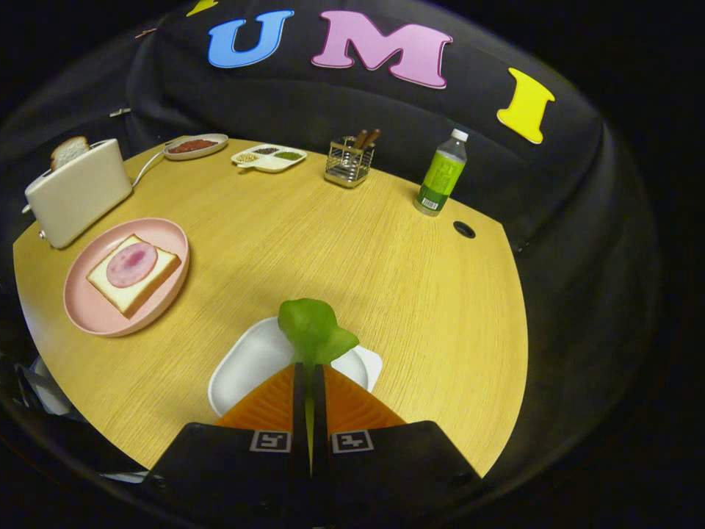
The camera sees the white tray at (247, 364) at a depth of 20 centimetres.
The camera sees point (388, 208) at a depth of 46 centimetres.
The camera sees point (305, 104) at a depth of 53 centimetres.
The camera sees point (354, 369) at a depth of 22 centimetres.
